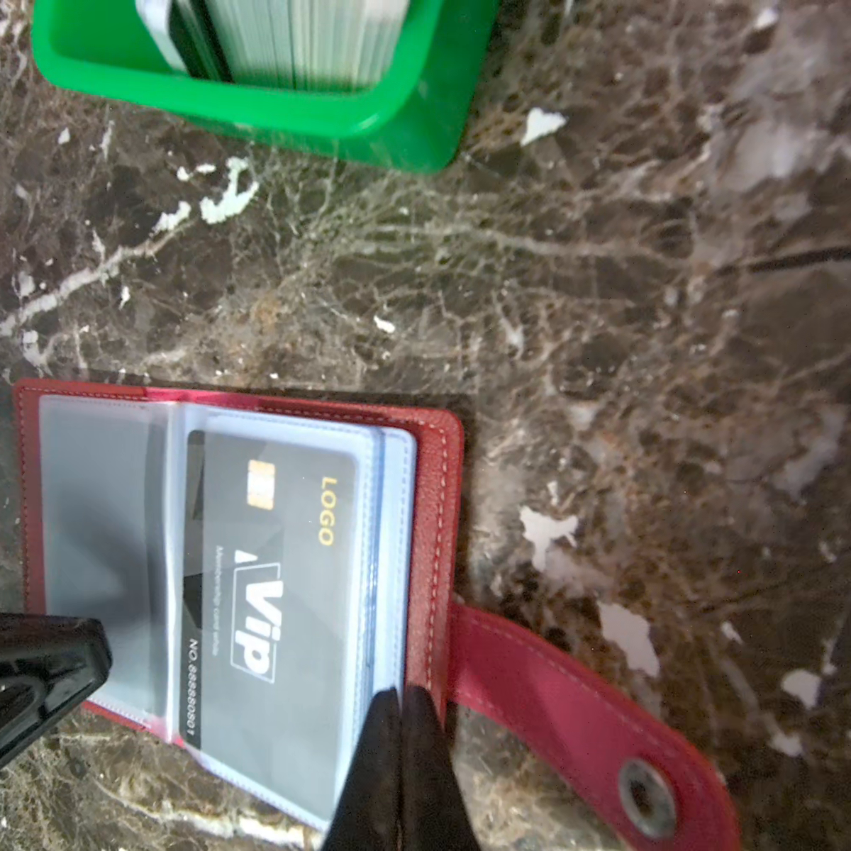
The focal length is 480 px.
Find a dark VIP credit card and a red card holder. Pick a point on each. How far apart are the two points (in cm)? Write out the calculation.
Dark VIP credit card: pixel (271, 498), depth ≈ 11.8 cm
Red card holder: pixel (508, 675), depth ≈ 10.1 cm
Gap in the image plane ≈ 6.4 cm
Depth gap = 11.8 - 10.1 = 1.7 cm
Distance = sqrt(gap in the image plane^2 + depth gap^2) = sqrt(6.4^2 + 1.7^2) = 6.6 cm
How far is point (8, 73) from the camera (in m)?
0.173
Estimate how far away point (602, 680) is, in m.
0.099
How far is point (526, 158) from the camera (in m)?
0.100
